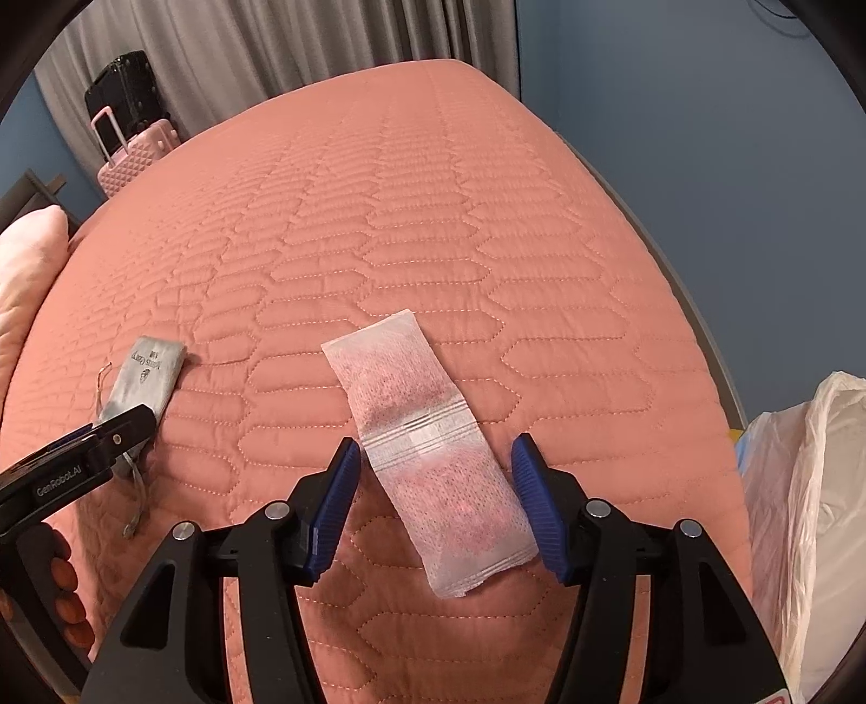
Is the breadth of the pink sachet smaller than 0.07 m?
yes
